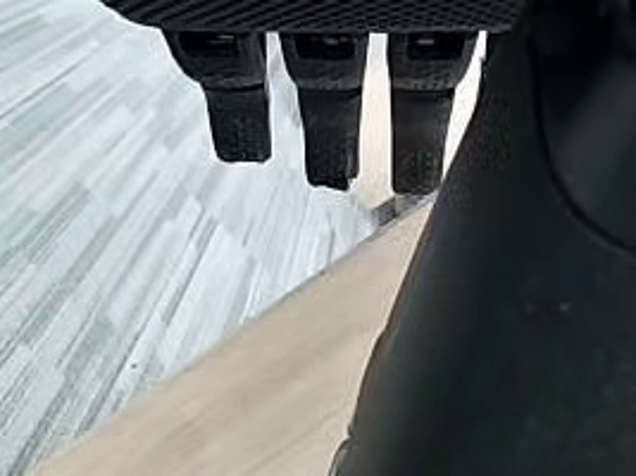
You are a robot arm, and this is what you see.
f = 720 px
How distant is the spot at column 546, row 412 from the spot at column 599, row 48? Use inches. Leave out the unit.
1.8
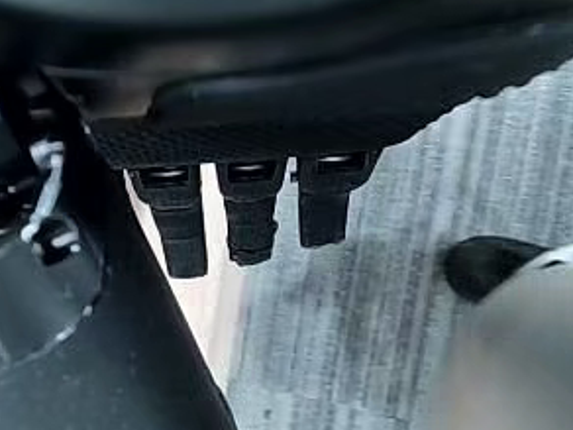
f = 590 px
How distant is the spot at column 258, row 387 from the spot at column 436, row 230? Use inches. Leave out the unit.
10.1
